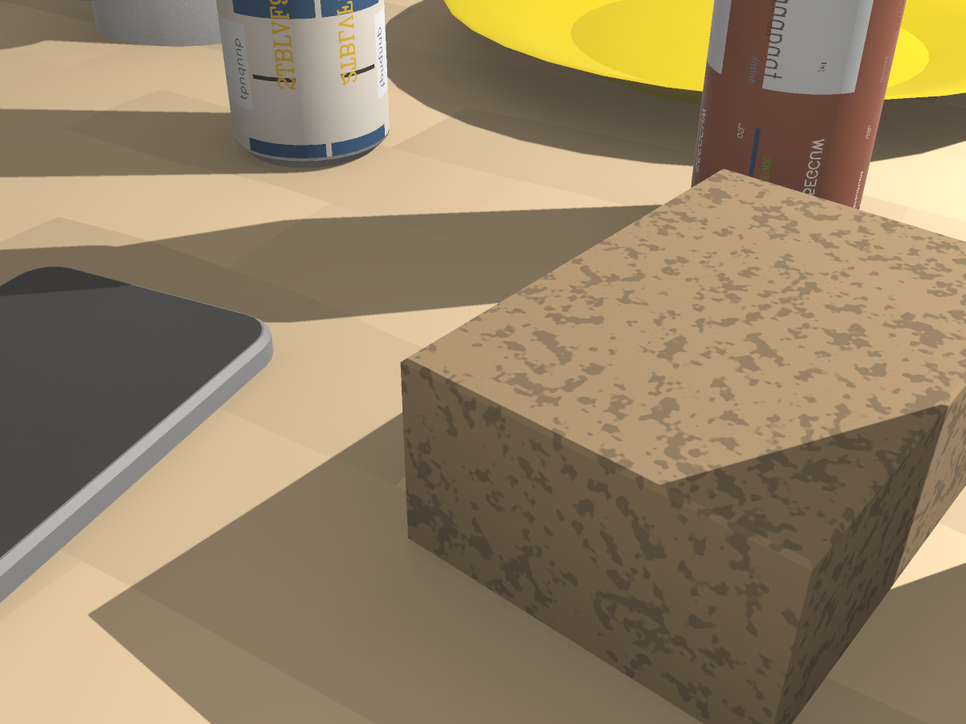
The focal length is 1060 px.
what is distance of pixel x=455, y=459 to the camera
Pixel x=455, y=459 has a depth from the camera of 0.180 m.
How far is it from pixel x=154, y=224 over to pixel x=408, y=67?
The real-world distance between pixel x=154, y=224 and pixel x=408, y=67 is approximately 0.160 m.
Next: pixel x=408, y=67 or pixel x=253, y=125, which is closer to the camera?
Out of pixel x=408, y=67 and pixel x=253, y=125, closest to the camera is pixel x=253, y=125.
Distance from camera to pixel x=647, y=37 minus distance to pixel x=187, y=216: what is it?
Behind pixel x=187, y=216, at a greater camera distance, sits pixel x=647, y=37, by 0.140 m.
Is the camera more than 0.073 m away from pixel x=644, y=639? True or false?
True
how far away is pixel x=154, y=224 from the camera in this shot
The camera's distance to pixel x=154, y=224 comes out to 0.313 m.
Let me check the distance from pixel x=253, y=125 to pixel x=647, y=37.
Between pixel x=253, y=125 and pixel x=647, y=37, the distance is 0.197 m.
